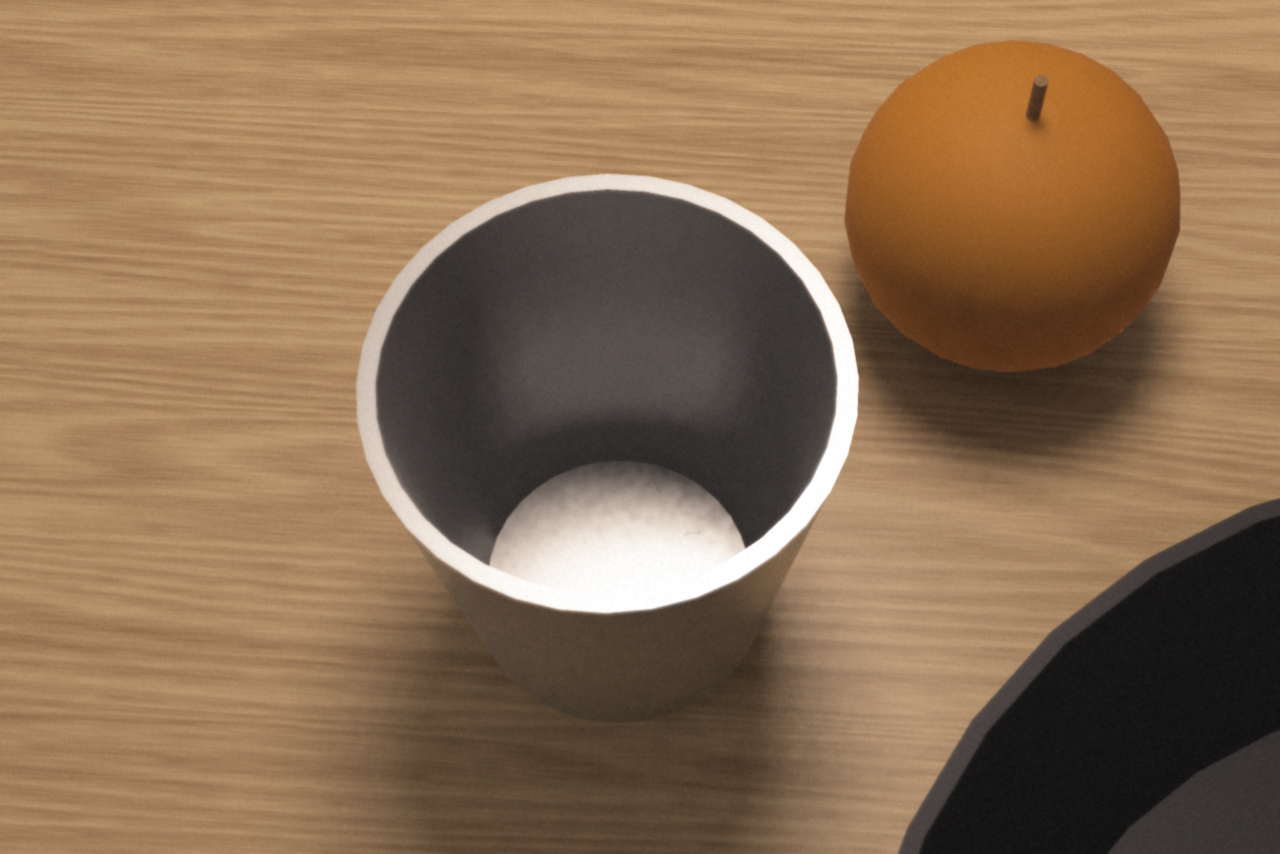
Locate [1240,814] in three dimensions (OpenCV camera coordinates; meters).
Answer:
(0.106, 0.068, 0.374)

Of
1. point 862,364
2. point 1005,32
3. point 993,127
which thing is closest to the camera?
point 993,127

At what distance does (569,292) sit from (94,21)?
161 millimetres

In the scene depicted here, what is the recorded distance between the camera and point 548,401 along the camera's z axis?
390 mm

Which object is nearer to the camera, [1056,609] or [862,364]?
[1056,609]

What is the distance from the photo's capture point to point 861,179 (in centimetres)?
39.6

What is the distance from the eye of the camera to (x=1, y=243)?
44.1 cm

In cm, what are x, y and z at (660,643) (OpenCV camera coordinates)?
(0.3, 3.4, 33.7)

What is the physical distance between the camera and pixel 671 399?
1.285 ft

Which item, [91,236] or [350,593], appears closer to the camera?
[350,593]

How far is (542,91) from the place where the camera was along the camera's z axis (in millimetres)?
457

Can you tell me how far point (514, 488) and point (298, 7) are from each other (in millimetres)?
135

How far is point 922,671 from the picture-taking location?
1.288ft

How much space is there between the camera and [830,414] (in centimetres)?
33.5

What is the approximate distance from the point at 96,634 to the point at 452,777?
7.4 centimetres

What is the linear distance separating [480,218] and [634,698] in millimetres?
88

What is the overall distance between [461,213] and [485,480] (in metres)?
0.08

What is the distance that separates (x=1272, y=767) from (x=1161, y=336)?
0.09m

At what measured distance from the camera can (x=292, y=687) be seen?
393mm

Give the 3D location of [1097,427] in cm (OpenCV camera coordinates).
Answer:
(8.9, 0.0, 41.6)

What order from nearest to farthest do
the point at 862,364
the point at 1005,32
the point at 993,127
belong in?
the point at 993,127
the point at 862,364
the point at 1005,32

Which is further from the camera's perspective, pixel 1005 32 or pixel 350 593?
pixel 1005 32

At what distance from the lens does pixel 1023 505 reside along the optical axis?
408mm
